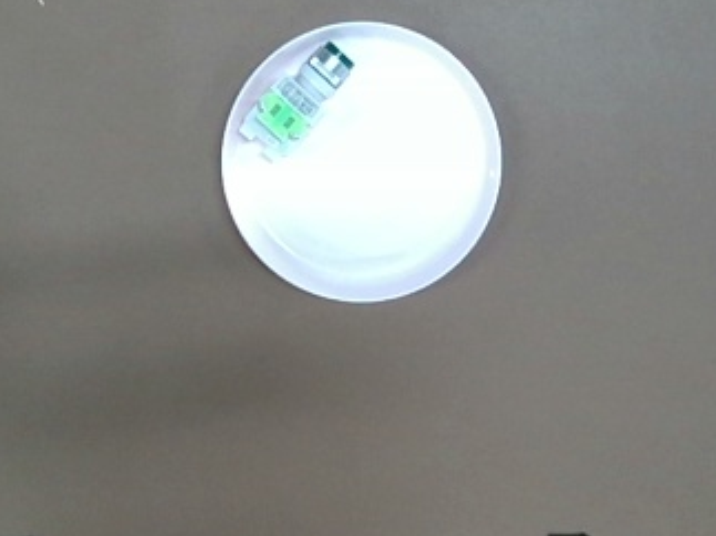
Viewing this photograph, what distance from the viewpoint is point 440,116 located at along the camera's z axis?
22.44 inches

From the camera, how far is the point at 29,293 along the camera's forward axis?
599 mm

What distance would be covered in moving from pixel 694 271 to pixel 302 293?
0.888 ft

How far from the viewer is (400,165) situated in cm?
57.7

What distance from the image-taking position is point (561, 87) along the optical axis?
571mm

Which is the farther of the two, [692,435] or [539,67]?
[692,435]

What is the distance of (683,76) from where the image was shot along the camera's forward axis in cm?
56.9

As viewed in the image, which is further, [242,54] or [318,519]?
[318,519]

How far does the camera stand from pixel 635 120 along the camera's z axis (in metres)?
0.57

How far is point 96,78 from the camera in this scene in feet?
1.88

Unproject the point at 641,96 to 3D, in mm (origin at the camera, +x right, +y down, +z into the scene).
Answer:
(190, -115, 572)

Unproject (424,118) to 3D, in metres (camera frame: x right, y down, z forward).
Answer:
(0.044, -0.100, 0.571)

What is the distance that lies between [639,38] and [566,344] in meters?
0.21

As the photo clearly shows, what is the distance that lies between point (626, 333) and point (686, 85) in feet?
0.57

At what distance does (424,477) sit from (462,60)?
293 mm

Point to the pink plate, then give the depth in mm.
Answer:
(391, 193), 581 mm

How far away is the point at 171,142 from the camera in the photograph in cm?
58.1
